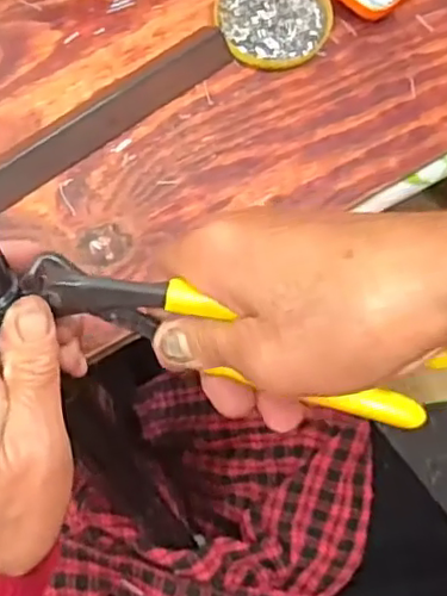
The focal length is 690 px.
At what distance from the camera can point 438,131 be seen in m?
0.49

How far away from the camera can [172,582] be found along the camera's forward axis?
1.559 ft

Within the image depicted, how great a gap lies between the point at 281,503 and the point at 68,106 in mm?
319

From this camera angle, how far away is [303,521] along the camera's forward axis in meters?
0.53

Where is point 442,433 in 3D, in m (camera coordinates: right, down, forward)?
(0.353, 0.210, 1.238)

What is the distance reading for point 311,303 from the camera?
0.22m

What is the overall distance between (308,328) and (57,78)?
0.33m

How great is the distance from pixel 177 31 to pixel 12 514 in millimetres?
351

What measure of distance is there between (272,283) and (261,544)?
338mm

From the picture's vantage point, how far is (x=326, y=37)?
1.615ft

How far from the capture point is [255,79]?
483 mm

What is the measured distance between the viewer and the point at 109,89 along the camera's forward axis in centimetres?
46.4

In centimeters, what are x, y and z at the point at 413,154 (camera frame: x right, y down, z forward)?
(12.9, -10.1, 48.4)

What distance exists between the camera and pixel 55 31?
0.47 meters

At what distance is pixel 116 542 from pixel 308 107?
1.055 feet

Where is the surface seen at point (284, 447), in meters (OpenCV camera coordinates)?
(0.043, 0.106, 0.547)

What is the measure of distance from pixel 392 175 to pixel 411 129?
3.7cm

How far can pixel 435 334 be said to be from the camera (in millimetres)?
216
